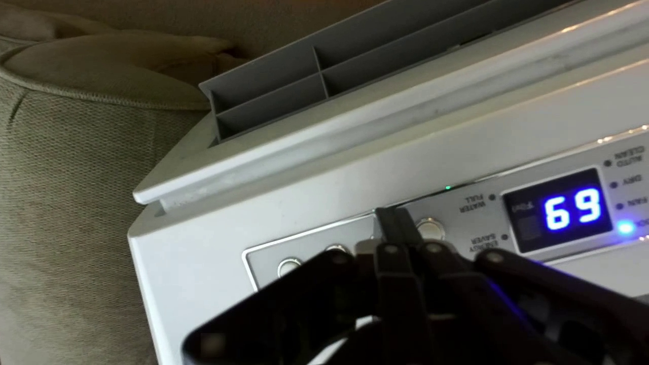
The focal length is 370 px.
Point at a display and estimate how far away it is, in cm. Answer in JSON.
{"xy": [557, 212], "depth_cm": 17.2}
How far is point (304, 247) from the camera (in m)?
0.199
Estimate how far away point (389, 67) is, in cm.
23.3
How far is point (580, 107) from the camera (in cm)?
16.1
